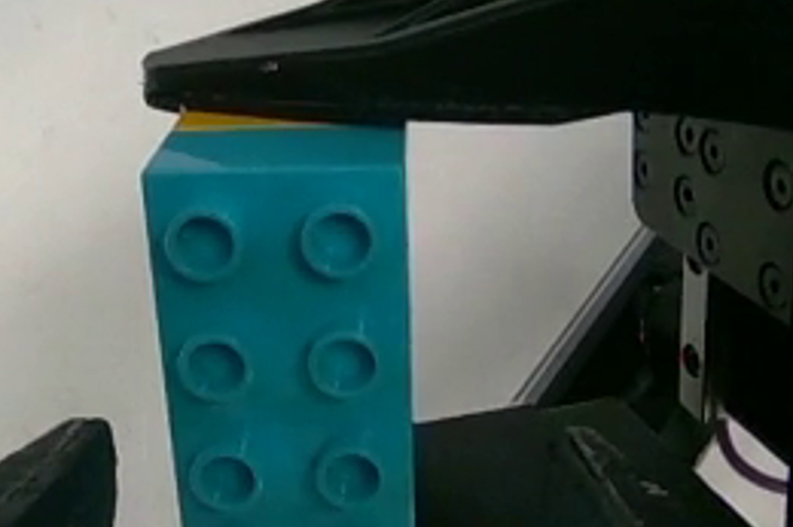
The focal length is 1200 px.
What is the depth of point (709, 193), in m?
0.179
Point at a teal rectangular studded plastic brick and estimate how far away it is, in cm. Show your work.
Location: (272, 220)
Endpoints: (165, 371), (408, 364)
Size in pixels = √((408 − 165)² + (371 − 364)²) = 243 px
Real size ≈ 3.0 cm
Distance = focal length × real size / size in pixels = 1200 × 3.0 / 243 = 14.8 cm
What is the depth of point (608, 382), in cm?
55.6
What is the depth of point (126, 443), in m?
0.393
